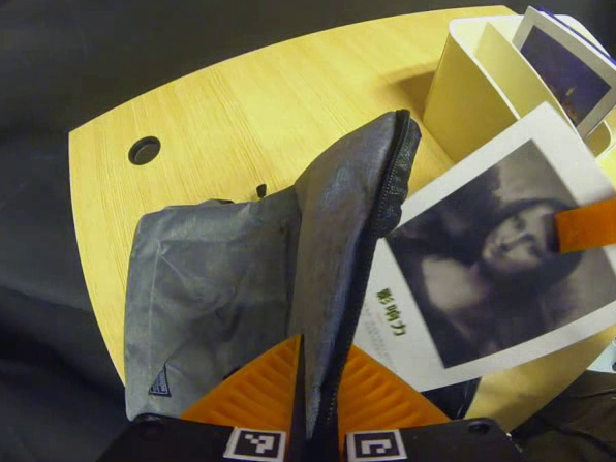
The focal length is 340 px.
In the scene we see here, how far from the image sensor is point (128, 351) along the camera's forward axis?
0.989 ft

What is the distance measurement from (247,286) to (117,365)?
0.679 feet

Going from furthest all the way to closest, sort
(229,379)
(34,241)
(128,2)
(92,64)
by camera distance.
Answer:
(34,241) > (92,64) > (128,2) > (229,379)

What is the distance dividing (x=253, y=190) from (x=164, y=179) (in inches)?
5.15

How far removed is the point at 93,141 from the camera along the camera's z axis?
0.44 m

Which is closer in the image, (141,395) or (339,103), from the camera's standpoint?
(141,395)

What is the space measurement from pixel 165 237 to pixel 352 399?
31.5 cm

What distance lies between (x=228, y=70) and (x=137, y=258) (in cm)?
37.6

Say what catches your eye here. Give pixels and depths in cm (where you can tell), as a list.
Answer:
- wooden table [231,109]: 45.2 cm
- cream bookshelf [473,88]: 29.6 cm
- grey schoolbag [210,283]: 33.4 cm
- dark photo cover [499,264]

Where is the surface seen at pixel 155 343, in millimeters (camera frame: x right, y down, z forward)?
(-162, 140, 306)

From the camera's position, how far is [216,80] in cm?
47.4

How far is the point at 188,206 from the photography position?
0.38 m

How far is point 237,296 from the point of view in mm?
331

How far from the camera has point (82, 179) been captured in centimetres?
41.9

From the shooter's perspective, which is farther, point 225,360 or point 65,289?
point 65,289

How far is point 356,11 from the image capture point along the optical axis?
0.48 meters

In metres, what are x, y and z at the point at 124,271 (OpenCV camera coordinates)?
(-0.230, 0.062, 0.365)

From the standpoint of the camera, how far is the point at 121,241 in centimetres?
38.1
